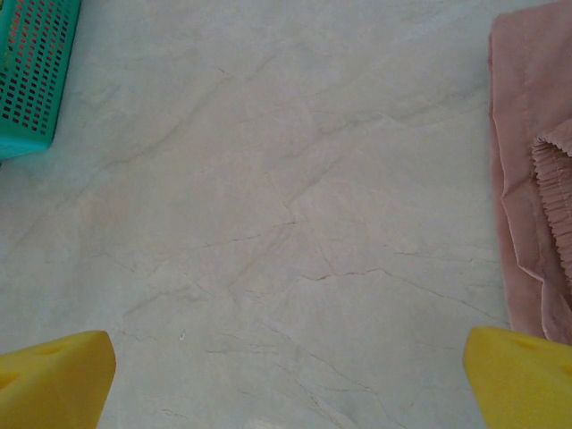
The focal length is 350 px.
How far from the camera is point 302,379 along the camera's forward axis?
27.1 cm

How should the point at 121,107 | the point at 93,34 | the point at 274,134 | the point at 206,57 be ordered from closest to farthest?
the point at 274,134
the point at 206,57
the point at 121,107
the point at 93,34

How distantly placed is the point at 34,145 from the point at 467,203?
1.922ft

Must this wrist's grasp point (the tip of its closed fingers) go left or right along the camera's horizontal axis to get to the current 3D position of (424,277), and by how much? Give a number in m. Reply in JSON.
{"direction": "right", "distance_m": 0.097}

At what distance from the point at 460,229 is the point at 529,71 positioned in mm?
105

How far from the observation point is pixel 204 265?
0.344 meters

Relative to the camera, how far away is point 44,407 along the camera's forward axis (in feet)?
0.227

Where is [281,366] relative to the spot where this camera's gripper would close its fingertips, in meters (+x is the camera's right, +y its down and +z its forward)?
(-0.002, 0.087, 0.189)

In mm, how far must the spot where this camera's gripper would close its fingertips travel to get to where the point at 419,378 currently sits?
180

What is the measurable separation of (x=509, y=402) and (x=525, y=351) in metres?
0.012

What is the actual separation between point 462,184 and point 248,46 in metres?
0.260

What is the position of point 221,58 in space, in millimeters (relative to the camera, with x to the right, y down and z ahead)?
(-68, -175, 390)

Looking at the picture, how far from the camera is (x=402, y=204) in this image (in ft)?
0.848

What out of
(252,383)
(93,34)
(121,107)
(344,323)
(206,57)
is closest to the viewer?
(344,323)

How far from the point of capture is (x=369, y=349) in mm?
250

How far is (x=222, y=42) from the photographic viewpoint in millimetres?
393

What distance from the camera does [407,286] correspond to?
0.246 metres

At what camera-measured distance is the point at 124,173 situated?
1.439 ft

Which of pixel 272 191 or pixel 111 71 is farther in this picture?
pixel 111 71

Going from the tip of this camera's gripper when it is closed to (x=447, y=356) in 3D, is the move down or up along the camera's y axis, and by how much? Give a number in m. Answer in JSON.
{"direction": "down", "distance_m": 0.056}

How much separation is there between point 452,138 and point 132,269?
346 mm

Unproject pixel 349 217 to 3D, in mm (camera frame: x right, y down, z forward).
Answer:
(54, 2, 277)

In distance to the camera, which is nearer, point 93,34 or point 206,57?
point 206,57

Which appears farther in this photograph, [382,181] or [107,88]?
[107,88]

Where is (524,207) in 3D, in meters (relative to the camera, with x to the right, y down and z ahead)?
(0.144, -0.005, 0.206)

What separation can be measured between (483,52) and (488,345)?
0.797 feet

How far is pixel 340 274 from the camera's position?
27.2cm
